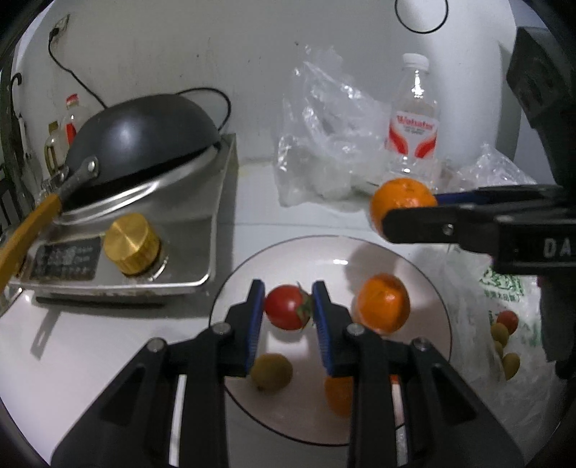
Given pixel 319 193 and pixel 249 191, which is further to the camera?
pixel 249 191

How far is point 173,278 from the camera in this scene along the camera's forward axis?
0.12 metres

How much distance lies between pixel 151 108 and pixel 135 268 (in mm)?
240

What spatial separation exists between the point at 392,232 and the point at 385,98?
0.53 meters

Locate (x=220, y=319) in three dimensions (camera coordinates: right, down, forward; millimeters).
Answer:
(-45, 60, 140)

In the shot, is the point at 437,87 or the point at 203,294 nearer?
the point at 203,294

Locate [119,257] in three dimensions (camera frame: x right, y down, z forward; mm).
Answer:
(-101, 15, 105)

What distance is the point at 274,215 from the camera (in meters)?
0.31

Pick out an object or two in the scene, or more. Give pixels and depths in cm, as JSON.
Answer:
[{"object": "white plate", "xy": [425, 283], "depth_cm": 15.7}, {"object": "red tomato", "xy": [287, 307], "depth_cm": 10.5}]

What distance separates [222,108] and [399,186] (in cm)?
46.6

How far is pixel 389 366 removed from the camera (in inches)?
2.50

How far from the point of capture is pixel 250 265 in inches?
7.17

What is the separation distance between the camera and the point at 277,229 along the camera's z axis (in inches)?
11.08

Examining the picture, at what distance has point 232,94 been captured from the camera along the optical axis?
423 mm

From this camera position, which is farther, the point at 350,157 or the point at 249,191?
the point at 249,191

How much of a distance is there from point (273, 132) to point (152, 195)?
380mm

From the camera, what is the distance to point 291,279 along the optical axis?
194 millimetres

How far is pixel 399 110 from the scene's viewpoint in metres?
0.18
